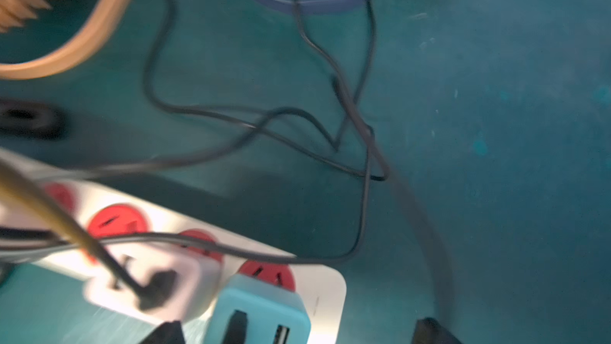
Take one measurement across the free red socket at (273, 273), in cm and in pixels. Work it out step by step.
True span ~ 3.1 cm
Edge pixels: (244, 263), (294, 280)
Span in the image = sqrt((294 - 244)**2 + (280 - 263)**2) = 53 px
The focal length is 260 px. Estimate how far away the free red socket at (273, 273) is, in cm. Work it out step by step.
Distance = focal length * true span / span in the image = 260 * 3.1 / 53 = 15.2 cm
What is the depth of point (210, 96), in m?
0.197
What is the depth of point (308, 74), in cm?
20.4
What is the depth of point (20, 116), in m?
0.178
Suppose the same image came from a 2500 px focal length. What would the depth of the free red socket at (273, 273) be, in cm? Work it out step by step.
Distance = focal length * true span / span in the image = 2500 * 3.1 / 53 = 146.2 cm
